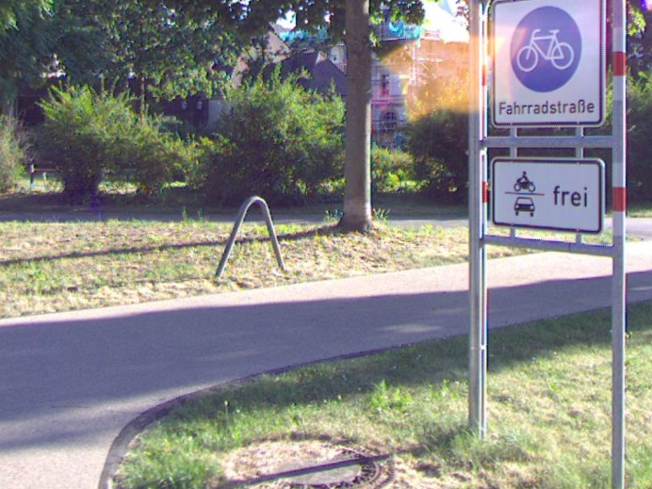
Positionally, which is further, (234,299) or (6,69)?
(6,69)

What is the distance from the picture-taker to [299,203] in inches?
655

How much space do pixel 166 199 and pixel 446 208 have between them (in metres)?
5.04

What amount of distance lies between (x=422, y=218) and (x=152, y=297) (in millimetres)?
6994

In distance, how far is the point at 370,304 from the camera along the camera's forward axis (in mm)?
7538

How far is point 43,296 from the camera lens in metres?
7.46

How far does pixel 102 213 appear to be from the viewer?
1456 cm

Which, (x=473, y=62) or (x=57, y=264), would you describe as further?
(x=57, y=264)

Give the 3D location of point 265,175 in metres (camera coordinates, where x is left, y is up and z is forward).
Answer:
(1.16, 1.24, 17.34)

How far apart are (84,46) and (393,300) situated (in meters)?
38.3

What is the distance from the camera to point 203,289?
796 cm

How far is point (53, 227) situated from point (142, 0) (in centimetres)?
313

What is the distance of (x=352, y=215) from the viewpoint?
1205cm

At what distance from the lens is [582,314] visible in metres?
7.43

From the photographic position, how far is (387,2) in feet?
45.1

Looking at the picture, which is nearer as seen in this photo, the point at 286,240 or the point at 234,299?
the point at 234,299

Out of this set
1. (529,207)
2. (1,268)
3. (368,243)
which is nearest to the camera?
(529,207)

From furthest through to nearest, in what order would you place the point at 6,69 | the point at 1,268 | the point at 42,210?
1. the point at 6,69
2. the point at 42,210
3. the point at 1,268

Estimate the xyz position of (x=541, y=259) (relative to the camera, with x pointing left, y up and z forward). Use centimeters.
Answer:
(-228, -13, 1023)

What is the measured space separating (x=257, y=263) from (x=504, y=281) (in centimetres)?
237

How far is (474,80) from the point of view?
458cm

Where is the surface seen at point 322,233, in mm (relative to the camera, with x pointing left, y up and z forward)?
(58, 134, 11337)

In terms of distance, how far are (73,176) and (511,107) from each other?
1415 centimetres
